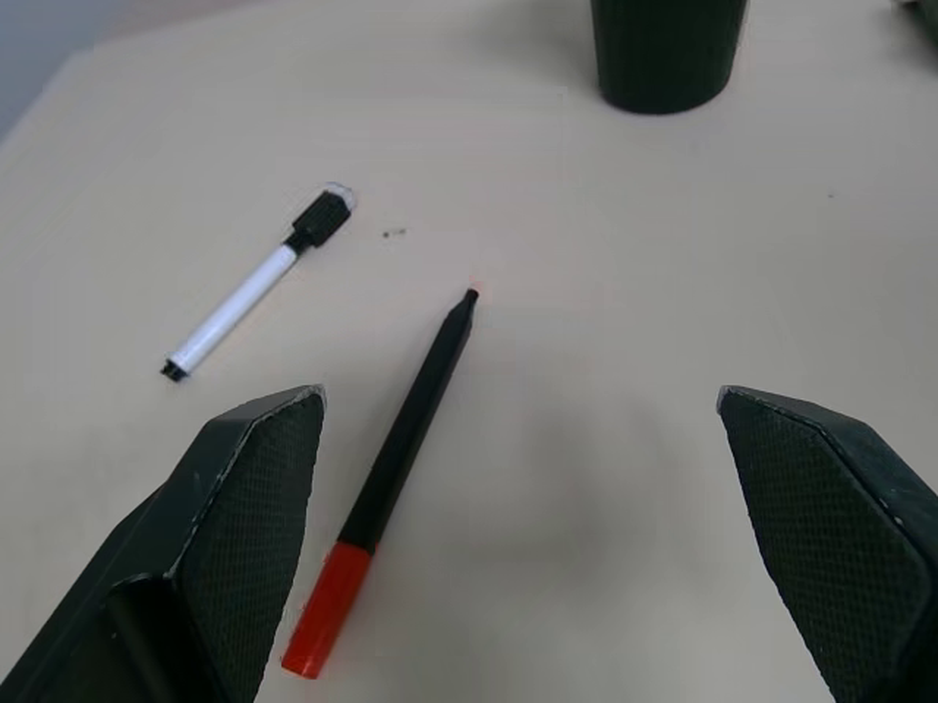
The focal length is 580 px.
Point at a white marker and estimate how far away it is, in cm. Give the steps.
Location: (333, 205)
Opposite edges: (174, 380), (349, 188)
Size in pixels = √((349 - 174)² + (380 - 188)²) = 260 px
Actual size ≈ 11.2 cm
Distance from the camera = focal length × actual size / size in pixels = 580 × 11.2 / 260 = 25.0 cm
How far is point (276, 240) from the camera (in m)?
0.262
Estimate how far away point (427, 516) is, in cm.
17.2
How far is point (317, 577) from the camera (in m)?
0.169
